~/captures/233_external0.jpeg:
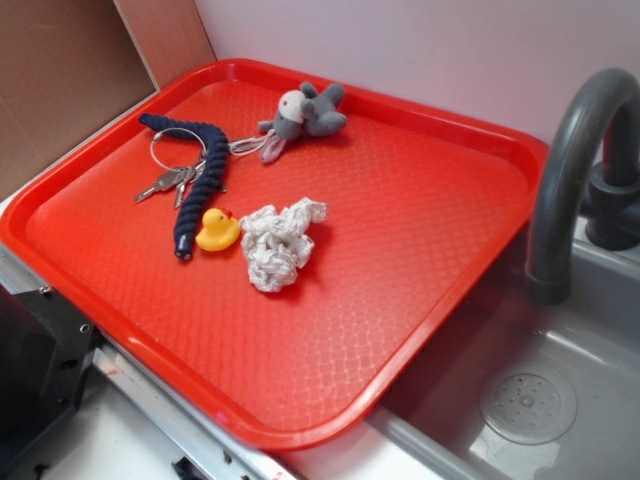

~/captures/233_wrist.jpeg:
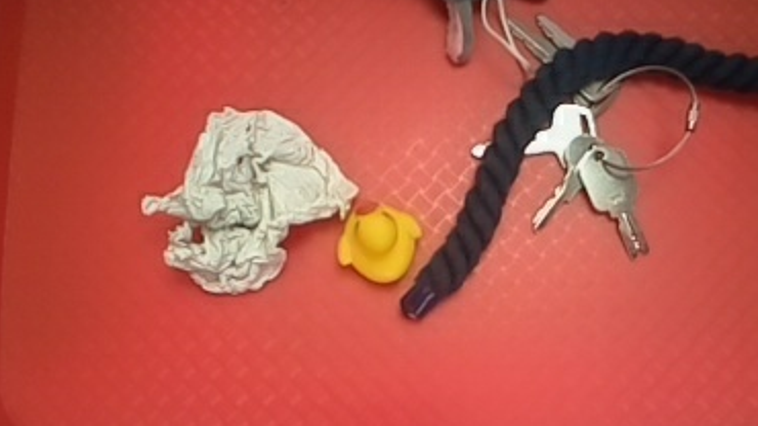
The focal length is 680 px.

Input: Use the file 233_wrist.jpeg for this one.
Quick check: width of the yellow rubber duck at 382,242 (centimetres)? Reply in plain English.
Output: The yellow rubber duck at 382,242 is approximately 3.2cm in width.
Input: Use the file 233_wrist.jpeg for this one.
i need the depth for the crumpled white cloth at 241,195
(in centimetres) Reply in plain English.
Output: The crumpled white cloth at 241,195 is at a depth of 27.6cm.
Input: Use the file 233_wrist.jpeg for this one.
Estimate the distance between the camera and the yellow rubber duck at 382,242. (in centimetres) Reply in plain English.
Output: In camera coordinates, the yellow rubber duck at 382,242 has a depth of 27.8cm.
